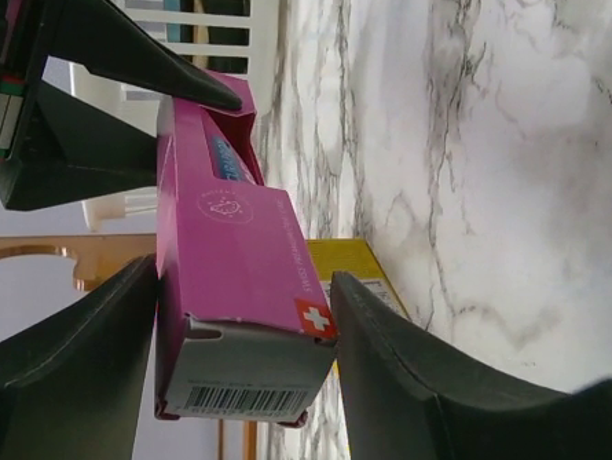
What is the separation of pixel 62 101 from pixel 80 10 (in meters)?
0.067

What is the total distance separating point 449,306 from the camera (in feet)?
0.713

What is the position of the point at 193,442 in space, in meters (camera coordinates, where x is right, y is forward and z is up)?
(-0.173, 0.820, -0.325)

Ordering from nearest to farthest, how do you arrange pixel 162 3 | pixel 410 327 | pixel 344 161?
1. pixel 410 327
2. pixel 344 161
3. pixel 162 3

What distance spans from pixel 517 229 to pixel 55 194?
0.159 m

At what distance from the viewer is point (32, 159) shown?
0.175 m

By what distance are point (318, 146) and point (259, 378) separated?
25.7cm

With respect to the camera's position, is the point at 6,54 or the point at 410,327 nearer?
the point at 410,327

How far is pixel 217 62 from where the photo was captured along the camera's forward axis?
41.8cm

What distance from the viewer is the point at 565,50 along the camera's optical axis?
155 mm

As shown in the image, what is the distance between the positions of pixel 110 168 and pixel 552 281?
15.3 centimetres

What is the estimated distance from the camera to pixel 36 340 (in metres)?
0.091

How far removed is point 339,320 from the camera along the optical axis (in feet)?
0.397

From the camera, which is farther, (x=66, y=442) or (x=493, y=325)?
(x=493, y=325)

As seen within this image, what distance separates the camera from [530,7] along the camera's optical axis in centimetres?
16.8

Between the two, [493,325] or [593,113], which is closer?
[593,113]

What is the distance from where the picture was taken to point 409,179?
244mm

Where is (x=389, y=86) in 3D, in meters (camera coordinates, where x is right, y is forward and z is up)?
(0.040, 0.258, 0.069)

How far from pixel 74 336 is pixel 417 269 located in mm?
172

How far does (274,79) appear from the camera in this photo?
17.31 inches

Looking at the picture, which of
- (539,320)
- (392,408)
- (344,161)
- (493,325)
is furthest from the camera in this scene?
(344,161)

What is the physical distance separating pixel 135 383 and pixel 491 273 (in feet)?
0.420

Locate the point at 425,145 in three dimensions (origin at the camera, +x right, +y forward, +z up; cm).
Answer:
(5.0, 23.0, 3.6)
